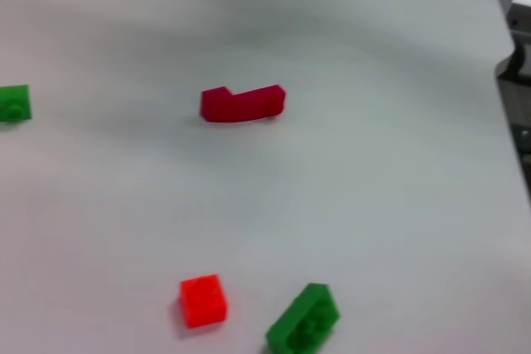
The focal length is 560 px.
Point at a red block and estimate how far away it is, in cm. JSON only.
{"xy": [203, 302], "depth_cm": 21.8}
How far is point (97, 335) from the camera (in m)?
0.210
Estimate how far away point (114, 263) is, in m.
0.236
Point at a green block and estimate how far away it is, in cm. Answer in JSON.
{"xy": [9, 105], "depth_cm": 28.9}
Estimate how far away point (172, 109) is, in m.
0.325
